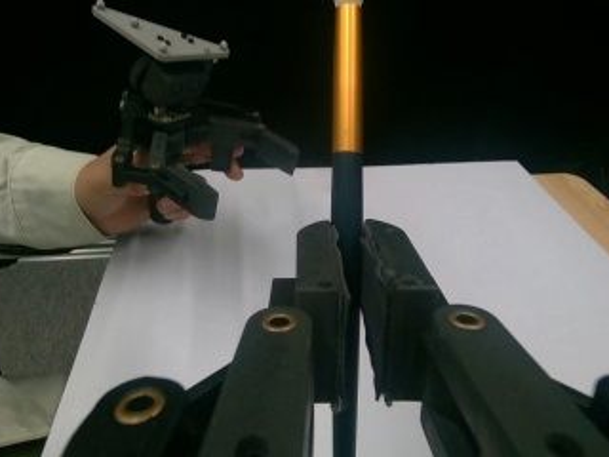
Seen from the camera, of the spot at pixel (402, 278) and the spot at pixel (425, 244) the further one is the spot at pixel (425, 244).
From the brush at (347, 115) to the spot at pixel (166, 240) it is 35.3 cm.
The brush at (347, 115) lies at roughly 9.4 cm from the camera.
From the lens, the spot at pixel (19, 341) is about 109.7 cm away.
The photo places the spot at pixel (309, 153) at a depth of 119.3 cm.
